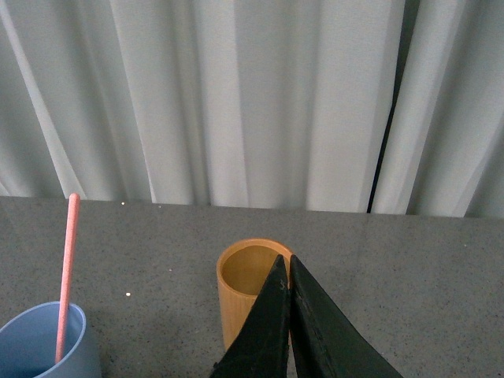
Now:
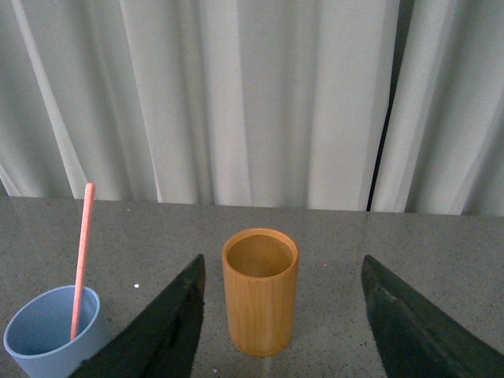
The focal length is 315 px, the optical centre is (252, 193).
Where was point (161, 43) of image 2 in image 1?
[153, 38]
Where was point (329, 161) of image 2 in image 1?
[329, 161]
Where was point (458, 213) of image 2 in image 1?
[462, 216]
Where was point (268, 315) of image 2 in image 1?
hidden
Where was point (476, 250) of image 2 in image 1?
[479, 256]
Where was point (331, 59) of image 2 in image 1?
[333, 56]
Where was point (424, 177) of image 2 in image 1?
[427, 178]
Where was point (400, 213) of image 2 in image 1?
[402, 215]
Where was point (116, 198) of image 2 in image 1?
[109, 197]
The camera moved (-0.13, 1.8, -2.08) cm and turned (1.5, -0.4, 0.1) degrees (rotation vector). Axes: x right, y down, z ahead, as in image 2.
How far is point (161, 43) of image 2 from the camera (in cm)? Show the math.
In image 1: (153, 38)
Lens distortion: small
With the camera's turn undone = (153, 38) rotated by (-1.5, 0.4, -0.1) degrees = (156, 49)
Parallax in y = 49 − 43 = 6 px, too small to triangulate
Estimated depth ≈ 49.2 cm
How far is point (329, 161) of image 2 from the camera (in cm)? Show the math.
In image 1: (329, 161)
Lens distortion: small
With the camera's turn undone = (329, 161) rotated by (-1.5, 0.4, -0.1) degrees = (331, 169)
Parallax in y = 169 − 161 = 8 px, too small to triangulate
Estimated depth ≈ 57.2 cm
